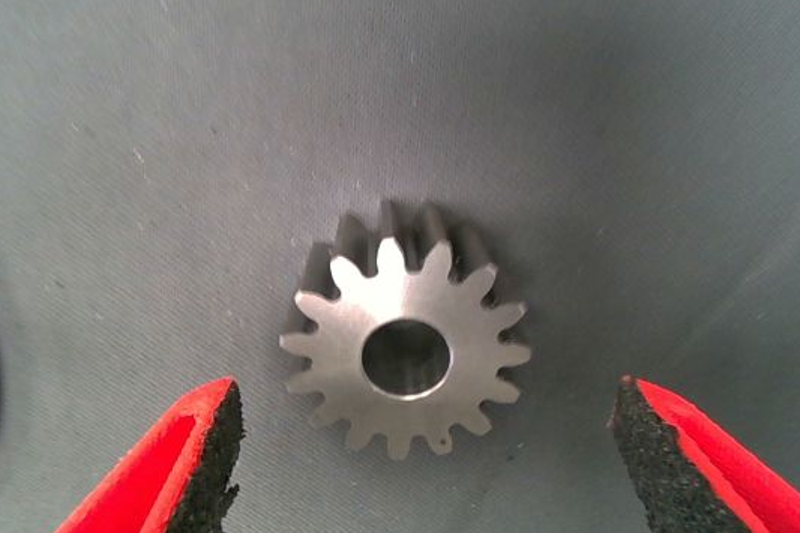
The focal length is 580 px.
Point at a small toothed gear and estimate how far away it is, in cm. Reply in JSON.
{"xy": [378, 370], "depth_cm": 10.9}
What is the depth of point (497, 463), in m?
0.136
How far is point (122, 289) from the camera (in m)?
0.120
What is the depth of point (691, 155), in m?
0.109
